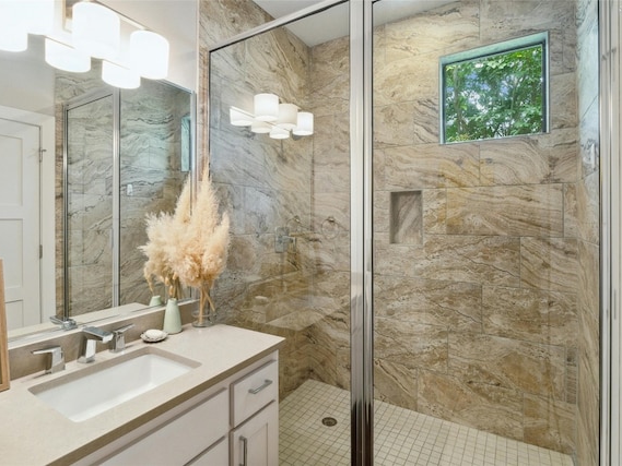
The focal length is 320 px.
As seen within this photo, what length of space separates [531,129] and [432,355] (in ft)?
3.82

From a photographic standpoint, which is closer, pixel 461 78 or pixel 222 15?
pixel 461 78

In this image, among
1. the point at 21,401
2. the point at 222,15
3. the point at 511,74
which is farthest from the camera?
the point at 222,15

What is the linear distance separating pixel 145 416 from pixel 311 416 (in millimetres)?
923

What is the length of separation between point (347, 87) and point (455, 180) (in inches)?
26.2

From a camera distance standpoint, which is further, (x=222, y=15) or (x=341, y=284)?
(x=222, y=15)

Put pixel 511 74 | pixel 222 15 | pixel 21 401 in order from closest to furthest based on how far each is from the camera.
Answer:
pixel 21 401, pixel 511 74, pixel 222 15

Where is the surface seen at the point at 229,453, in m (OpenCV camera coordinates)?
(-0.29, 0.77, 1.11)

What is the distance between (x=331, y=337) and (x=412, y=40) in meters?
1.44

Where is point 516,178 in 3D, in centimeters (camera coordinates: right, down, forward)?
(90, -24, 146)

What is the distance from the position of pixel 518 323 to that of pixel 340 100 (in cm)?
129

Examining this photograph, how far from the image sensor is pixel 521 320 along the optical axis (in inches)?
59.4

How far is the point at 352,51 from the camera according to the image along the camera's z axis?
139cm

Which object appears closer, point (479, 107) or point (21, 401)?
point (21, 401)

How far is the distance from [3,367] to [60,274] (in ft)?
1.08

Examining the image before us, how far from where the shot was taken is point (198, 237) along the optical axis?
1.48m

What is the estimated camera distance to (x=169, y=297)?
1491 millimetres

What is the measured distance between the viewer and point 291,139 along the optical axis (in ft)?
5.06

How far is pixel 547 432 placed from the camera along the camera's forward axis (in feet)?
4.83

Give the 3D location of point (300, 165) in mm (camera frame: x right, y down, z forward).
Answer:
(-55, -320, 1524)

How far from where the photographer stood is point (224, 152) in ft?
5.71

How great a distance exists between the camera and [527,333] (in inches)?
58.9

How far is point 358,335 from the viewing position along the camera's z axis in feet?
4.62
